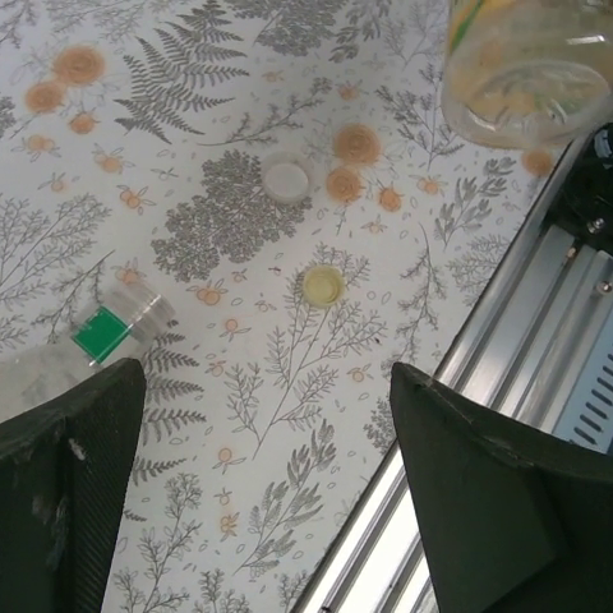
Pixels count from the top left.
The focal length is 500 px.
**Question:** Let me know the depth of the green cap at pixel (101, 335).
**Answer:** Roughly 29.3 centimetres from the viewpoint.

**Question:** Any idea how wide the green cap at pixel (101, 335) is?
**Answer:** I'd put it at 2.7 centimetres.

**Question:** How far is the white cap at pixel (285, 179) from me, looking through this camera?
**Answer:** Approximately 39.3 centimetres.

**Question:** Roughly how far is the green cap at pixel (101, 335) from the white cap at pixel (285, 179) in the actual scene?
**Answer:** Straight line: 19.1 centimetres.

